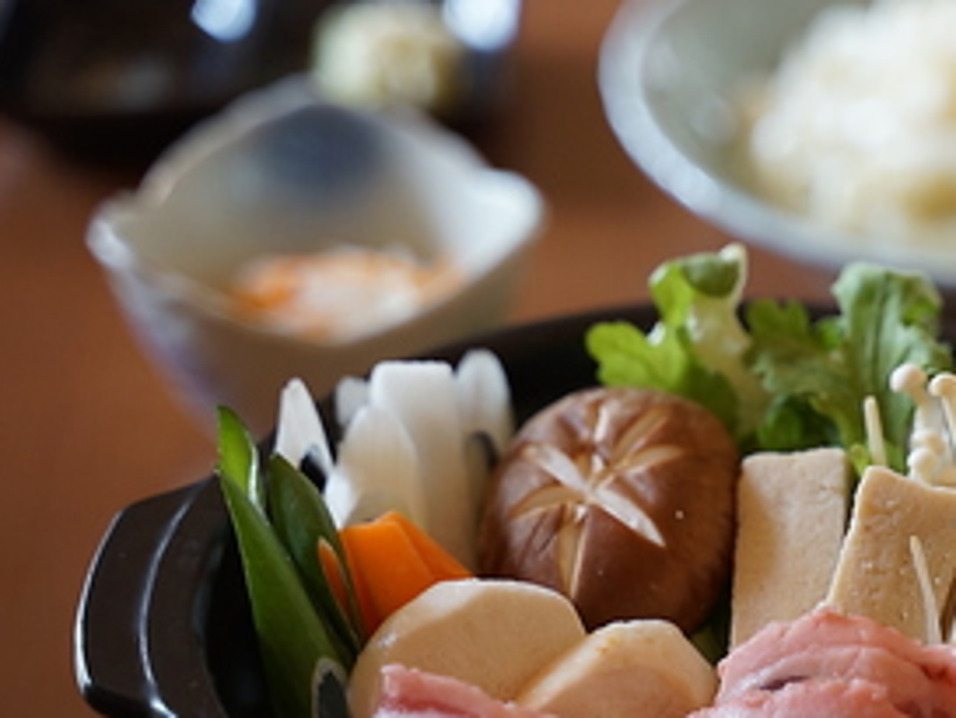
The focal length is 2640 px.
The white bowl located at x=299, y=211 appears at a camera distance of 76.6 centimetres.
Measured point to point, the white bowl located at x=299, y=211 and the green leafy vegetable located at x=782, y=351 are 25.2 centimetres apart.
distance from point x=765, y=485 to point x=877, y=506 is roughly 3.4 centimetres
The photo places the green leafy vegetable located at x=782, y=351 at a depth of 56.5 centimetres.
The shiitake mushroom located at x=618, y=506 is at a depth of 52.2 centimetres.
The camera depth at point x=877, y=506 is 50.7 centimetres.
